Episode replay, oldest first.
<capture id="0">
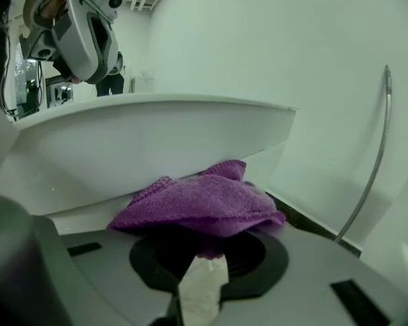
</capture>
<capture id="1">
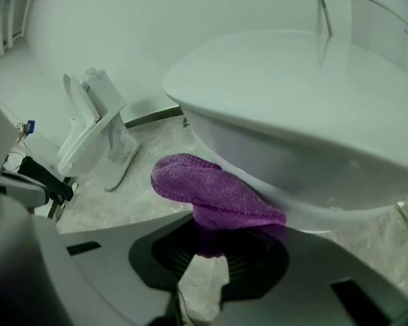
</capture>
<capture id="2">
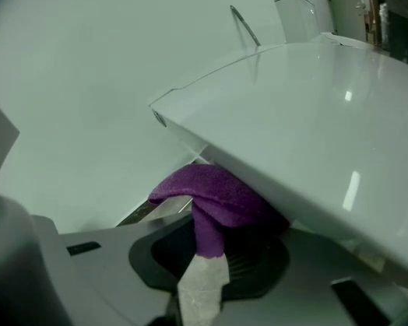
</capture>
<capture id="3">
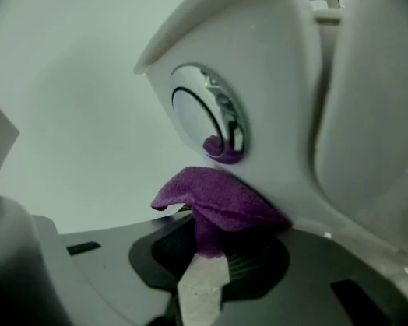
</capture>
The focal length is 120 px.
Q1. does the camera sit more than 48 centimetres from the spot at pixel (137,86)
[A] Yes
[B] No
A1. [B] No

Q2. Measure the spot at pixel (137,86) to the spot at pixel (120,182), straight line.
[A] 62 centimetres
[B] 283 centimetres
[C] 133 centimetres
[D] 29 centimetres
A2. [D] 29 centimetres

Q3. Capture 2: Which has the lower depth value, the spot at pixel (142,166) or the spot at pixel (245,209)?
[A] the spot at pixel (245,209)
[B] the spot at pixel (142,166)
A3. [A] the spot at pixel (245,209)

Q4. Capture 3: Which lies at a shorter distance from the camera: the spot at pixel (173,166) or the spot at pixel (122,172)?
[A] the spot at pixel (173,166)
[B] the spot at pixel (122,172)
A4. [B] the spot at pixel (122,172)

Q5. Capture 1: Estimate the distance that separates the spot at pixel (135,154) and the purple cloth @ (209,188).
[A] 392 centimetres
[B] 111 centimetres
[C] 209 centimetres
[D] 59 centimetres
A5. [B] 111 centimetres

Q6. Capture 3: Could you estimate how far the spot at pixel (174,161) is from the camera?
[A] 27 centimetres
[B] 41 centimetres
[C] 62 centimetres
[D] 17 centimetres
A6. [B] 41 centimetres

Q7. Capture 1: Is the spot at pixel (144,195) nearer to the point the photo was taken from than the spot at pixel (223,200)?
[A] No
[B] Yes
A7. [A] No

